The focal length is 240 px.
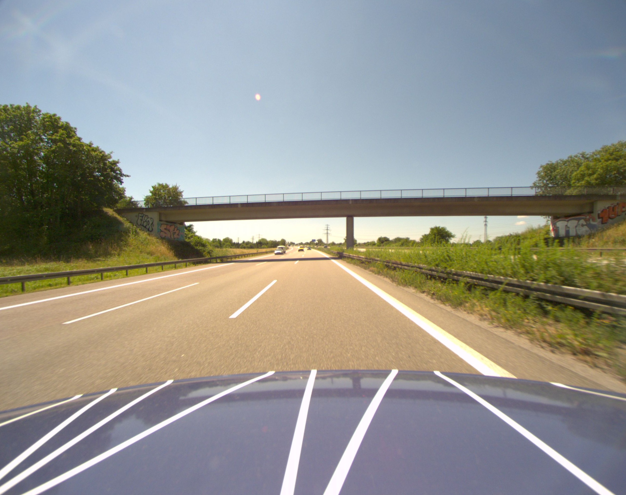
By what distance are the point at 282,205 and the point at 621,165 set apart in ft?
155

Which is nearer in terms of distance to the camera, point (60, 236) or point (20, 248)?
point (20, 248)

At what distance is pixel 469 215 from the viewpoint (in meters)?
30.7

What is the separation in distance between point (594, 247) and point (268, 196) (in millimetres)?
34205

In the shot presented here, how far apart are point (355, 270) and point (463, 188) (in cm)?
2024

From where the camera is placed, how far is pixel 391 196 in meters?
28.4

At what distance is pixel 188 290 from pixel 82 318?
3.95 m

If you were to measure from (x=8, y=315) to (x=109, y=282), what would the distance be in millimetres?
8153

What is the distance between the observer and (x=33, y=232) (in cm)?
2449

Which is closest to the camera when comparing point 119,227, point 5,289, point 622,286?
point 622,286

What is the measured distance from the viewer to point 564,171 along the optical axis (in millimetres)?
39884

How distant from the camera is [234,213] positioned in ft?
109

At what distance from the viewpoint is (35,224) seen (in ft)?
95.9

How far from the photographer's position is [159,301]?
8282 mm

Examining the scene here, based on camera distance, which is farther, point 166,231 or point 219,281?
point 166,231

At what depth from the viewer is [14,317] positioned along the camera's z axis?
6.87 metres

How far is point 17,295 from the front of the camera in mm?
10386

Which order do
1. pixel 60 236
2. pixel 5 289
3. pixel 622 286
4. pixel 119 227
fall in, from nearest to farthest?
1. pixel 622 286
2. pixel 5 289
3. pixel 60 236
4. pixel 119 227

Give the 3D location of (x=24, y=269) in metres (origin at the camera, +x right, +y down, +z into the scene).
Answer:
(-19.75, 1.54, 16.48)

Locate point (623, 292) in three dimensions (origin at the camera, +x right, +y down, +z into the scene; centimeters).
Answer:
(479, 69, 365)

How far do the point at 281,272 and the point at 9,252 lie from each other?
98.5 feet

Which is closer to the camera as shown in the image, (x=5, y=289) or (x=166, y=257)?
(x=5, y=289)

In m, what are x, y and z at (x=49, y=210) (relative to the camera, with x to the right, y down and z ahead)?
(-28.77, -4.09, 26.39)
